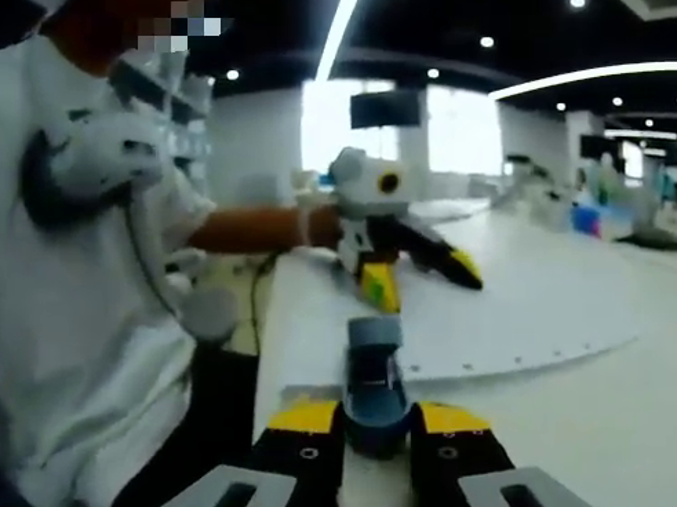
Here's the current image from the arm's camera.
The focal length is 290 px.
The camera is separated from the surface at <173, 203> by 0.4 metres.
Looking through the camera, the surface at <312, 149> is about 4.4 metres away.
Seen from the camera, the surface at <218, 237> lies at a depth of 0.4 metres.
The z-distance from the camera to the surface at <326, 66> is 3.8 metres.
Along the camera's viewing axis, the surface at <310, 105> is 4.2 metres out.
Relative to the camera, the surface at <315, 58> sits at a depth of 3.5 metres.
The surface at <550, 66> appears at a camera distance of 3.0 metres.
